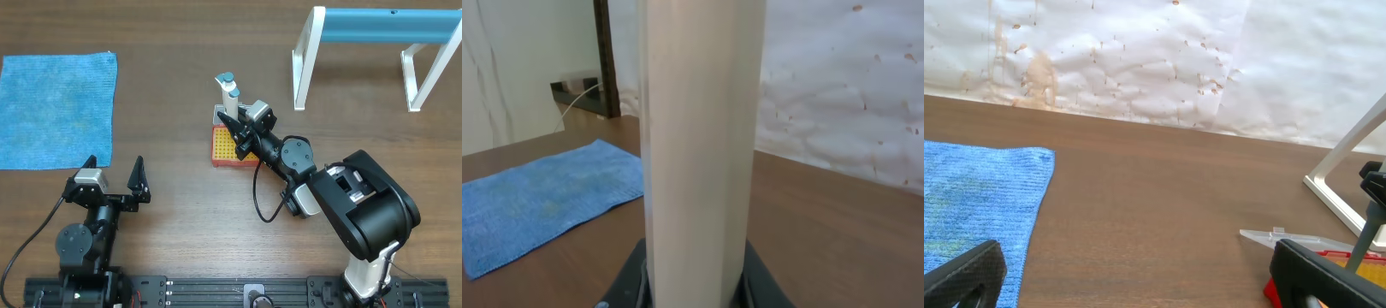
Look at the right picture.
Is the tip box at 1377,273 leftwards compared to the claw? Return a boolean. False
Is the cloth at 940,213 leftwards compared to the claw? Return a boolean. True
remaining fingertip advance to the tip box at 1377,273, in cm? 13.3 cm
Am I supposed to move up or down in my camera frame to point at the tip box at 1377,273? Down
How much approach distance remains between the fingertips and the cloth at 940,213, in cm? 16.1 cm
